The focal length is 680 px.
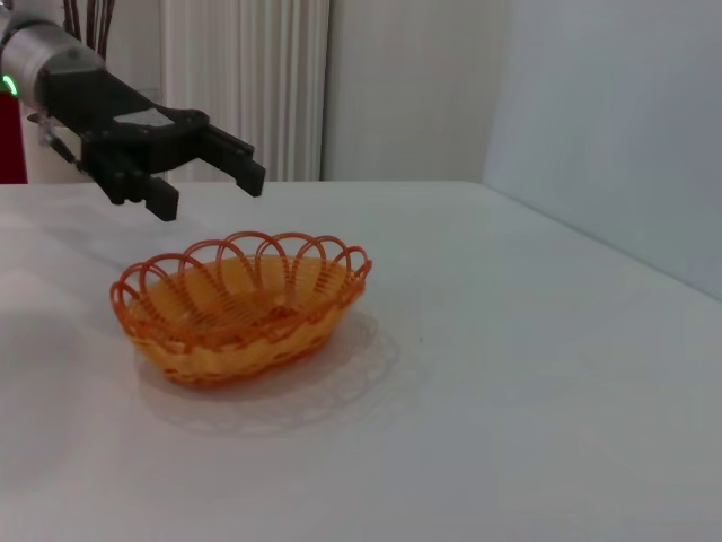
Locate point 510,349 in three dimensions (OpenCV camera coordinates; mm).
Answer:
(104, 56, 499)

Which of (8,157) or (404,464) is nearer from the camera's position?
(404,464)

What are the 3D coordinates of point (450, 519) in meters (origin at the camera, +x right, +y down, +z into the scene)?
(0.040, 0.119, 0.332)

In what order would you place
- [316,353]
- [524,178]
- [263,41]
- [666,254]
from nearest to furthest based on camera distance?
[316,353], [666,254], [524,178], [263,41]

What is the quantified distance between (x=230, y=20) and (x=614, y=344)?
1.561m

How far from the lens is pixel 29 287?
0.522 meters

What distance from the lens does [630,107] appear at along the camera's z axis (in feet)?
2.350

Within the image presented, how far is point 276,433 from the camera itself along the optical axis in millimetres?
379

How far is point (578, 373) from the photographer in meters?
0.477

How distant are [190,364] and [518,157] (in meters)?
0.622

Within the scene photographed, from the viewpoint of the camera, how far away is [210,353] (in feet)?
1.272

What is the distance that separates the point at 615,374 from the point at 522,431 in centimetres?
11.4

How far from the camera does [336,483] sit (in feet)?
1.138

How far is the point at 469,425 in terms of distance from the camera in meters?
0.405

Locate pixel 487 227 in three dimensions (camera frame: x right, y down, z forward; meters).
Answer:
(0.135, -0.051, 0.773)

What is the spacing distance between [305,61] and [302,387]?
5.397ft

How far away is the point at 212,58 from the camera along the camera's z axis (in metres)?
1.832

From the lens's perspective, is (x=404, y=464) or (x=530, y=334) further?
(x=530, y=334)

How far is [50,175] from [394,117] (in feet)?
3.649

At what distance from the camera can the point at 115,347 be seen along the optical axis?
45.0 centimetres

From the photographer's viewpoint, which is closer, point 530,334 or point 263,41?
point 530,334

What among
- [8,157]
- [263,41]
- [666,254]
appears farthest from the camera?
[8,157]

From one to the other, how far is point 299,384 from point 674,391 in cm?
25.2
